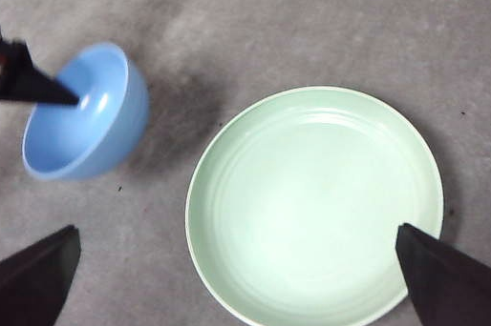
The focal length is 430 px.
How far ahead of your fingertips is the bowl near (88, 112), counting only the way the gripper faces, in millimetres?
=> 322 millimetres
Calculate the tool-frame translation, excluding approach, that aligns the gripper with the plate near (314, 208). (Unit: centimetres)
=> right: 6.1 centimetres, then down: 10.8 centimetres
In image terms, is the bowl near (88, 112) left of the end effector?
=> yes
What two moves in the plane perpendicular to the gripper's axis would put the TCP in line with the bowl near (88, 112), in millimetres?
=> left: 155 millimetres, then down: 67 millimetres
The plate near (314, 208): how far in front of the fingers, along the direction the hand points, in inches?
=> 7.8 inches
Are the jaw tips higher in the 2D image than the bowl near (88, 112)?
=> no
